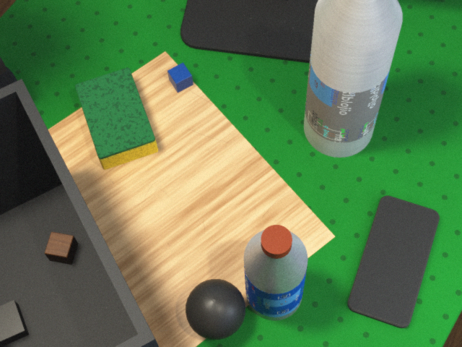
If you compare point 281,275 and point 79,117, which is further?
point 79,117

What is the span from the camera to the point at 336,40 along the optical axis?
2.532 ft

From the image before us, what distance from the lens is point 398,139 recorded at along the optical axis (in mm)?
989

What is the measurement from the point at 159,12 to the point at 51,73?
0.17 meters

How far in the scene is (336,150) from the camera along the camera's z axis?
0.96m

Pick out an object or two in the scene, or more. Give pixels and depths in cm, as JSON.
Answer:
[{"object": "sponge", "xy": [116, 118], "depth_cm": 97.4}, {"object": "ball", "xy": [215, 309], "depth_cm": 83.6}]

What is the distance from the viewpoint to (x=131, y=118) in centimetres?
97.4

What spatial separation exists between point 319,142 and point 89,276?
321 millimetres

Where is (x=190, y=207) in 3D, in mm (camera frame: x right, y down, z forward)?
(-49, 41, 959)

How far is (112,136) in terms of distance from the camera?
0.96 metres

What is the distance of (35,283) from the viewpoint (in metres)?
0.92

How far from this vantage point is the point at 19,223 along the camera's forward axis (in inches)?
37.61

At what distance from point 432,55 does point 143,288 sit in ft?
1.59

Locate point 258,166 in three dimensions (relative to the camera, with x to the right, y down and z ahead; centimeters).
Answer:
(3.5, -0.9, 97.9)

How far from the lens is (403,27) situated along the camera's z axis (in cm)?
106.1

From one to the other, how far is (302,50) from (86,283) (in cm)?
41.2

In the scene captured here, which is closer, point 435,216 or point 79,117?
point 435,216

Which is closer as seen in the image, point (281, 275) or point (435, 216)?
point (281, 275)
